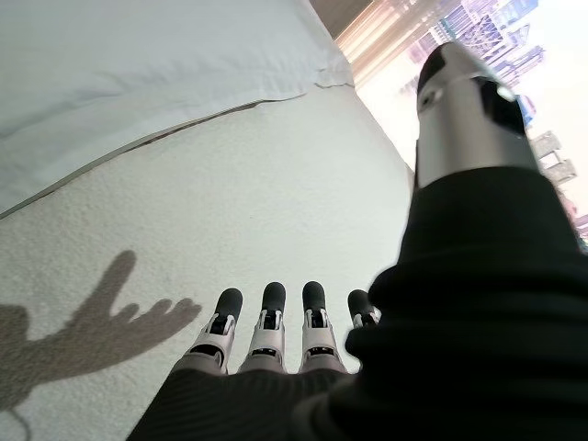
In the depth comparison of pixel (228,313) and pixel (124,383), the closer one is pixel (228,313).
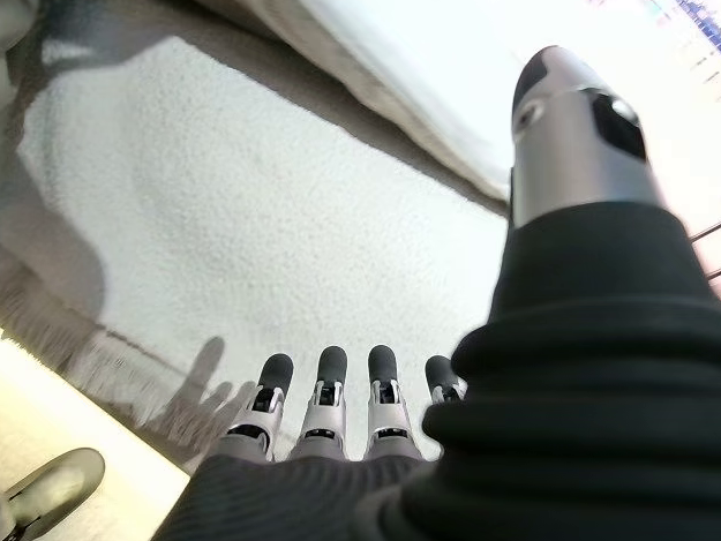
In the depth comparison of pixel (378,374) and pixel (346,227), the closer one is pixel (378,374).
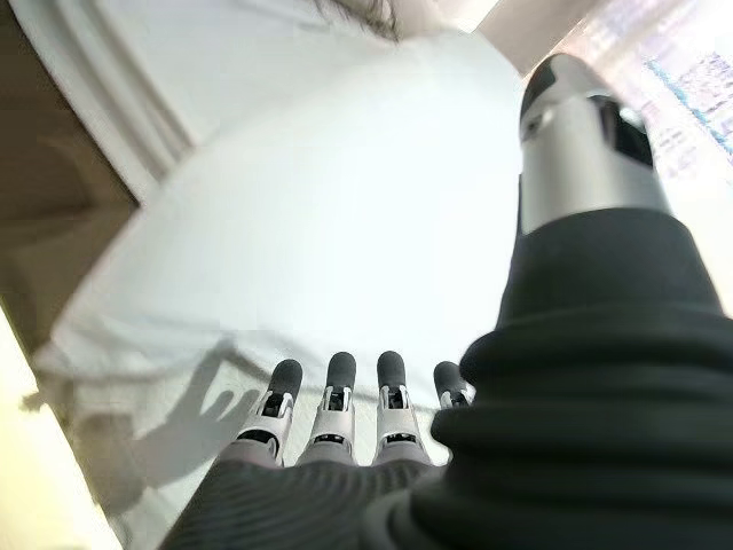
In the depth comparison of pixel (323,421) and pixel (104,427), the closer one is pixel (323,421).
